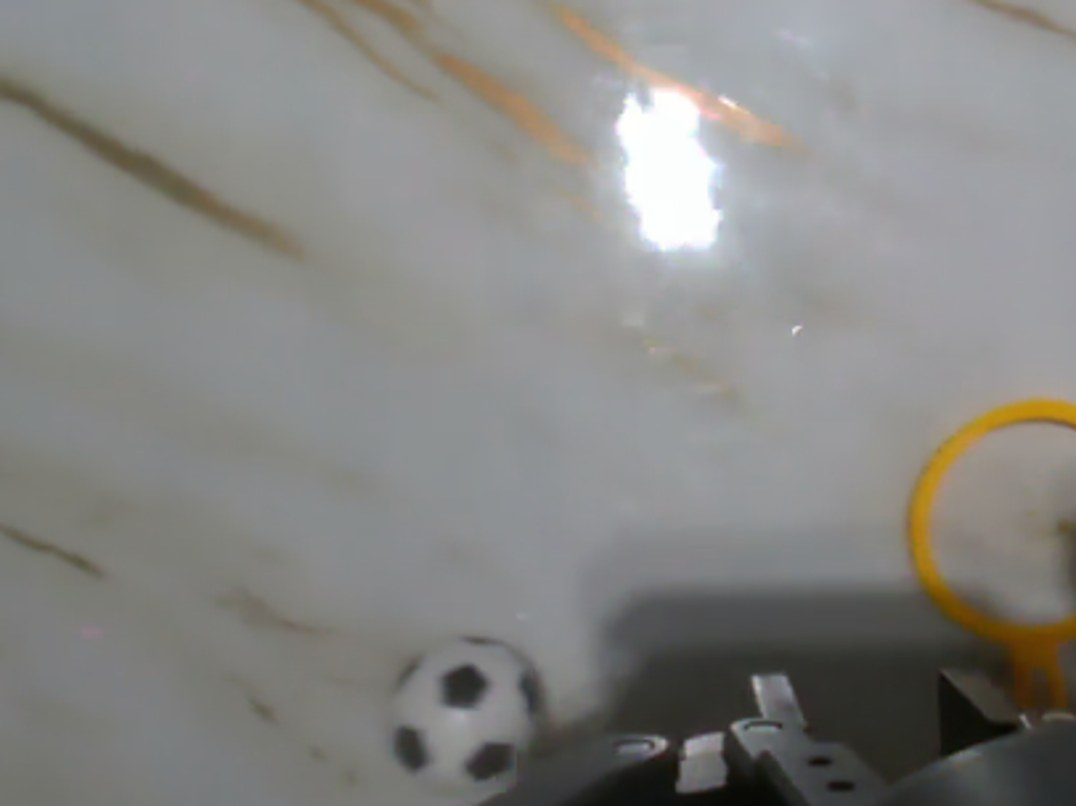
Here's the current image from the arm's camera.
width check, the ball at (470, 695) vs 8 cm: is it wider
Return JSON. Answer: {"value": false}
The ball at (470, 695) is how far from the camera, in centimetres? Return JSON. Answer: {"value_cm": 26.6}
